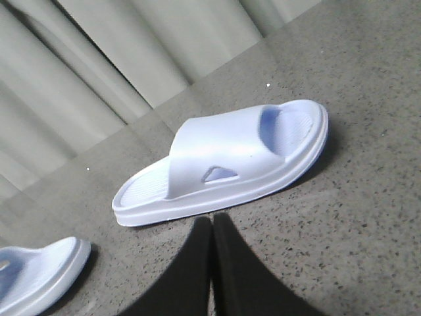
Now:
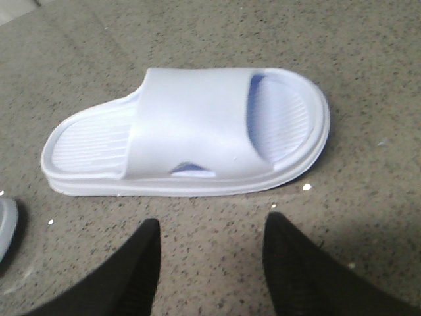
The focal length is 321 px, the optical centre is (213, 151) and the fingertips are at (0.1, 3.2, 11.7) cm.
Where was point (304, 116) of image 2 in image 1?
[308, 122]
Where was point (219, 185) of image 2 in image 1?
[245, 189]
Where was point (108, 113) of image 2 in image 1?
[163, 166]
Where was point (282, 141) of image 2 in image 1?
[294, 146]
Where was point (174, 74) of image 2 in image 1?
[204, 119]
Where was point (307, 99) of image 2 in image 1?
[310, 111]
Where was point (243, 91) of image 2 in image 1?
[257, 115]
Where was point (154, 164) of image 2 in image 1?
[190, 173]
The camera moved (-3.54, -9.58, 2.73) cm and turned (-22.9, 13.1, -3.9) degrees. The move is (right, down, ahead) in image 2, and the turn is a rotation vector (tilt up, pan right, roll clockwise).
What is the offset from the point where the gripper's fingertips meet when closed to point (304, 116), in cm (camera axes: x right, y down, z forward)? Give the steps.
In image 1: (308, 122)
Lens distortion: small
Without the rotation = (308, 122) rotated by (22.9, -13.1, 3.9) degrees = (244, -11)
Parallax in y = -11 - 116 = -127 px
Pixels from centre = -11 - 151 = -162 px
Depth = (focal length × move down - pixels from centre × move ahead) / parallax = (321 × (-9.58) - (-162) × 2.73) / (-127) = (-3075.18 - (-442.26)) / (-127) = -2632.92 / (-127) = 20.7 cm
Right of the camera = (x - centre x) × depth / focal length = (304 - 213) × 20.7 / 321 = 5.9 cm
Down from the camera = (y - centre y) × depth / focal length = (116 - 151) × 20.7 / 321 = -2.3 cm
Offset = (right, down, depth) - fingertips = (5.9, -2.3, 20.7) - (0.1, 3.2, 11.7) = (5.8, -5.5, 9.0) cm
Between the fingers? no
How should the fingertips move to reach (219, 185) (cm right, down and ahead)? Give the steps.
In image 1: (245, 189)
Lens distortion: small
Without the rotation = (245, 189) rotated by (22.9, -13.1, 3.9) degrees = (172, 57)
Parallax in y = 57 - 185 = -128 px
Pixels from centre = 57 - 151 = -94 px
Depth = (focal length × move down - pixels from centre × move ahead) / parallax = (321 × (-9.58) - (-94) × 2.73) / (-128) = (-3075.18 - (-256.62)) / (-128) = -2818.56 / (-128) = 22.0 cm
Right of the camera = (x - centre x) × depth / focal length = (219 - 213) × 22.0 / 321 = 0.4 cm
Down from the camera = (y - centre y) × depth / focal length = (185 - 151) × 22.0 / 321 = 2.3 cm
Offset = (right, down, depth) - fingertips = (0.4, 2.3, 22.0) - (0.1, 3.2, 11.7) = (0.3, -0.9, 10.3) cm
Between the fingers? no
